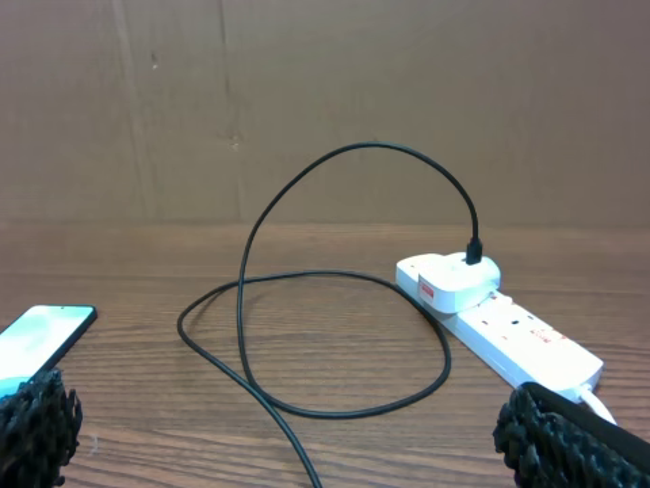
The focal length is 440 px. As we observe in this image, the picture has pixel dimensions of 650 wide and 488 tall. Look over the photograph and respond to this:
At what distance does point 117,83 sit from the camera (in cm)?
57.7

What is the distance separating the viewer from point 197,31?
1.784ft

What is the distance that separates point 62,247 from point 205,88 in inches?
11.49

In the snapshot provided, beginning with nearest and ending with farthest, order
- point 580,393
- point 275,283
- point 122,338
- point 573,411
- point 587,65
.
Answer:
1. point 573,411
2. point 580,393
3. point 122,338
4. point 275,283
5. point 587,65

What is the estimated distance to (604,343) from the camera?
39.0 cm

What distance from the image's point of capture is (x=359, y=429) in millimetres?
311

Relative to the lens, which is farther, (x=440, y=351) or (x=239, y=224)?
(x=239, y=224)

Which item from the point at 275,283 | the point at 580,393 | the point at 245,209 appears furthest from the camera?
the point at 245,209

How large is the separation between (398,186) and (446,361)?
29.7cm

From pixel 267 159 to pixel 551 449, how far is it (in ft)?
1.83

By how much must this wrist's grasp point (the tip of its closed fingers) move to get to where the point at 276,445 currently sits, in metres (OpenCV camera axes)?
(-0.027, 0.103, 0.204)

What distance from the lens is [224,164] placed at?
61.4 cm

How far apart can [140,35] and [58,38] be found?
0.377 feet

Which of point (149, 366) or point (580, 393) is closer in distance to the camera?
point (580, 393)

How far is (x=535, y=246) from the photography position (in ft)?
1.83

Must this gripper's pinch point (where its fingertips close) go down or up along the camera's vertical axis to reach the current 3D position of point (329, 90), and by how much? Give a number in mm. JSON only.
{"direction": "up", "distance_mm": 232}

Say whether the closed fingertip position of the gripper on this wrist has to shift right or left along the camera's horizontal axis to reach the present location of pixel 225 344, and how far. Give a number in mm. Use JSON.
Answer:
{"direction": "left", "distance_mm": 85}

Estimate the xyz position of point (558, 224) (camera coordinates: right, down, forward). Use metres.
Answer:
(0.318, -0.027, 0.615)

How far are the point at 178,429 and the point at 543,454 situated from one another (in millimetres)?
284

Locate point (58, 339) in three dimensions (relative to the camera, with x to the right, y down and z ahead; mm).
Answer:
(-245, 88, 388)

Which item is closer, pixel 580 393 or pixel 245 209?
pixel 580 393

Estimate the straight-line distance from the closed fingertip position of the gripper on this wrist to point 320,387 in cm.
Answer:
26.4

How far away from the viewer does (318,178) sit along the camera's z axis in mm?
613

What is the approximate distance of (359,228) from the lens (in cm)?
61.7

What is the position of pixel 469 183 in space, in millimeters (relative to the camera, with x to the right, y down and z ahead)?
(193, -81, 601)

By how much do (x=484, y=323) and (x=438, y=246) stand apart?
19.8 cm

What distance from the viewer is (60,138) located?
2.015ft
